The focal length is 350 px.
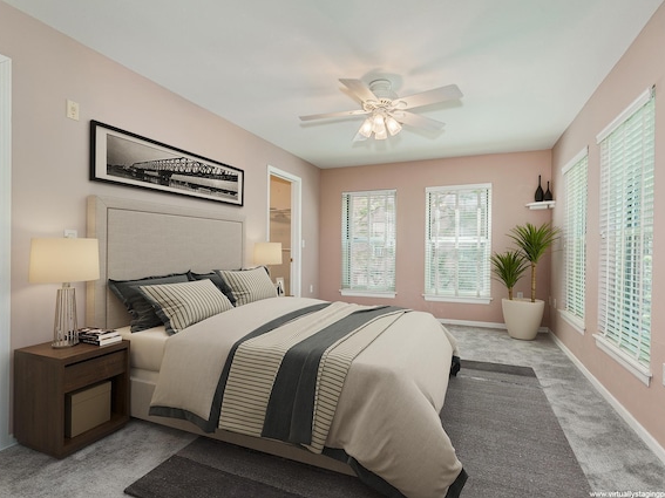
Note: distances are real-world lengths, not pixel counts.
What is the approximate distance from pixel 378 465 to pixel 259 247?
3046 mm

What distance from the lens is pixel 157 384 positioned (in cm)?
222

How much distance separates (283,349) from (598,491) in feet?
5.65

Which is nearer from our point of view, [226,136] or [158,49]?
[158,49]

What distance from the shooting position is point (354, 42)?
2.44 m

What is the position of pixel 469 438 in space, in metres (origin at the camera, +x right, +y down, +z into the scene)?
(0.86, 1.18, 2.16)

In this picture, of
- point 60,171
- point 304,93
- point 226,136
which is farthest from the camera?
point 226,136

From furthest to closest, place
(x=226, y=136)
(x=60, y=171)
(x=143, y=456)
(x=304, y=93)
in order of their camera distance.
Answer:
(x=226, y=136) > (x=304, y=93) > (x=60, y=171) > (x=143, y=456)

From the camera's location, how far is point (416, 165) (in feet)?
18.6

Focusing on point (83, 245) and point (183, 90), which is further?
point (183, 90)

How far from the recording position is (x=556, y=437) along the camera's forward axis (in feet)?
7.08

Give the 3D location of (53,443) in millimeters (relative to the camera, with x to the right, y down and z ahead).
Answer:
(-1568, 1095, 2000)

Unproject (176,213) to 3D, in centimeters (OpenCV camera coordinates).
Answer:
(-144, -32, 326)

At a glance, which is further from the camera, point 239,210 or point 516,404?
point 239,210

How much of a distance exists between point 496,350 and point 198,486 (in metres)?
3.45

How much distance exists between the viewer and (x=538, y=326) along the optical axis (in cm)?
457

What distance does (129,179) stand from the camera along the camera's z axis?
2.91 meters

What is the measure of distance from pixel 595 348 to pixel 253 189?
12.9 feet

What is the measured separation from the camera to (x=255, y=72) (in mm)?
2904

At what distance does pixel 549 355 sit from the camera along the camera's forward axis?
3.88 metres

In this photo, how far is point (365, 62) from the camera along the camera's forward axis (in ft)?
8.82

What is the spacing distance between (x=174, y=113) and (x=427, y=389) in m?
3.21

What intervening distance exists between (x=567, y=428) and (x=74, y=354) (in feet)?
10.2
